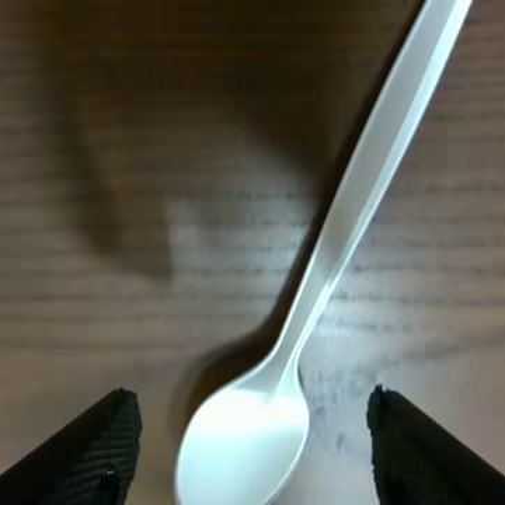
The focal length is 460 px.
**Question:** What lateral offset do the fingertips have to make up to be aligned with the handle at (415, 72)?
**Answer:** right: 3.6 cm

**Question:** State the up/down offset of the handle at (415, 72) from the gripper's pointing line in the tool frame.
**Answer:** up: 6.4 cm

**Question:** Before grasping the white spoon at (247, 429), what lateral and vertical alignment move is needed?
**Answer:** right: 0.1 cm, down: 4.0 cm

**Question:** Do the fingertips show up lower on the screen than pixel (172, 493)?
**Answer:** no

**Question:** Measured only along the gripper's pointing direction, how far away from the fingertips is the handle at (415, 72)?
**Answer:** ~3.3 cm

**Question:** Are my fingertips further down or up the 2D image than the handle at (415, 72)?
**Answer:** down

